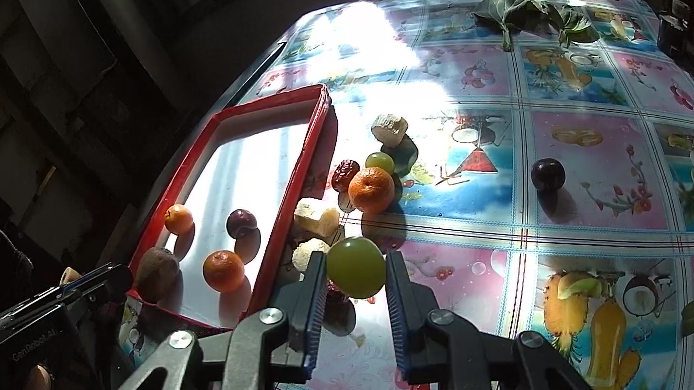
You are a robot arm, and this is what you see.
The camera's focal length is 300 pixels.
[request] How much is the width of the orange located at 372,189?
[1] 23.4 cm
[2] 3.4 cm
[3] 12.3 cm
[4] 6.5 cm
[reply] 2
[request] What distance separates the green grape located at 355,261 from the camera?
[1] 11.5 cm
[2] 6.8 cm
[3] 32.7 cm
[4] 19.4 cm
[reply] 1
[request] Tell me how far into the scene the round dark purple plum located at 547,176 sits, measured from the camera.
[1] 26.3 cm
[2] 18.5 cm
[3] 37.4 cm
[4] 53.3 cm
[reply] 2
